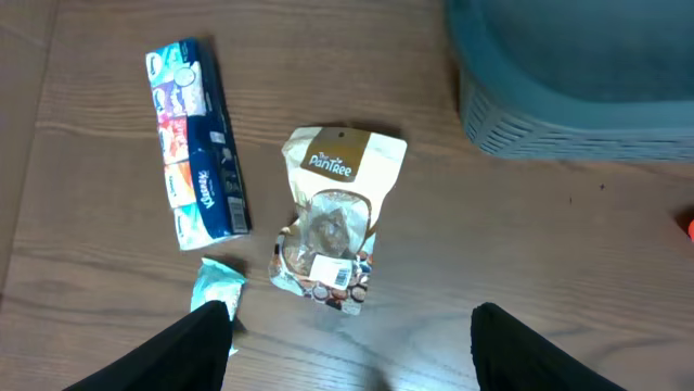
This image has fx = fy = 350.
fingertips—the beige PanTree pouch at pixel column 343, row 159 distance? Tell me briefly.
Around 32.5 centimeters, I'd say.
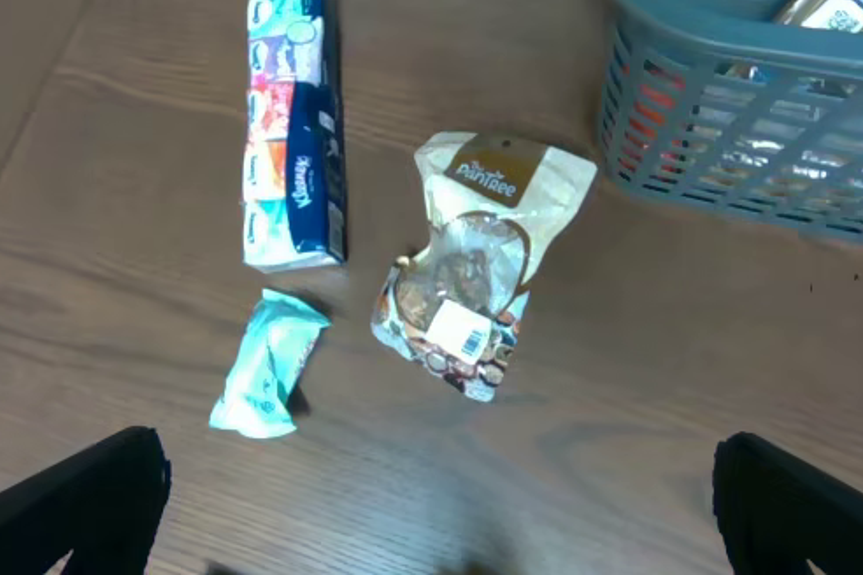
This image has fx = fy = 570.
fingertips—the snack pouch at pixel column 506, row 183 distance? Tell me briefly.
Around 39.1 centimeters, I'd say.
